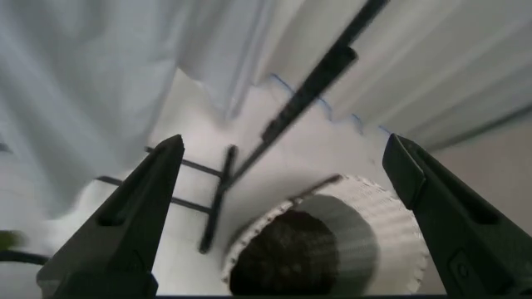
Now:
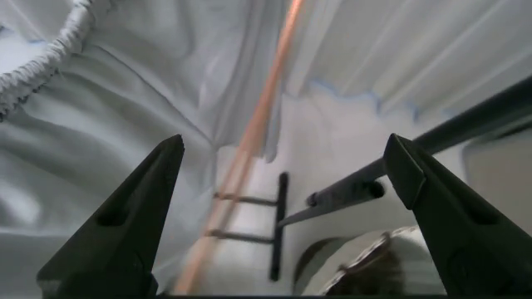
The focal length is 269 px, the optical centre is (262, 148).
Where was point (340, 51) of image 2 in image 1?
[307, 41]
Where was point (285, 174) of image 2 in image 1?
[234, 148]
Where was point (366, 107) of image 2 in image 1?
[318, 110]
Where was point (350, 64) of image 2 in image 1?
[312, 59]
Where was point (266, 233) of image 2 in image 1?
[204, 201]
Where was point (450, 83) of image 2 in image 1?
[391, 98]
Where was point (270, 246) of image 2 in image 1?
[206, 215]
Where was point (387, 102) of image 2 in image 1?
[337, 108]
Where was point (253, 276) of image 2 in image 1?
[182, 246]
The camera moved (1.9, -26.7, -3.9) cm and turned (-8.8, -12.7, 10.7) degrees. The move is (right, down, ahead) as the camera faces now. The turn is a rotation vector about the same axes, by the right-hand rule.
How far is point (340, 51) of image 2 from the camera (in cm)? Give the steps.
Match in image 1: (307, 41)
Lens distortion: small
With the camera's turn undone = (307, 41) rotated by (8.8, 12.7, -10.7) degrees = (350, -32)
Parallax in y = -32 − 51 = -83 px
Pixels from centre = -32 − 148 = -180 px
Depth = (focal length × move down − pixels from centre × move ahead) / parallax = (269 × (-26.7) − (-180) × (-3.9)) / (-83) = (-7182.3 − 702) / (-83) = -7884.3 / (-83) = 95.0 cm
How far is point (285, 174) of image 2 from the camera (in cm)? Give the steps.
Match in image 1: (234, 148)
Lens distortion: small
With the camera's turn undone = (234, 148) rotated by (8.8, 12.7, -10.7) degrees = (290, 106)
Parallax in y = 106 − 174 = -68 px
Pixels from centre = 106 − 148 = -42 px
Depth = (focal length × move down − pixels from centre × move ahead) / parallax = (269 × (-26.7) − (-42) × (-3.9)) / (-68) = (-7182.3 − 163.8) / (-68) = -7346.1 / (-68) = 108.0 cm
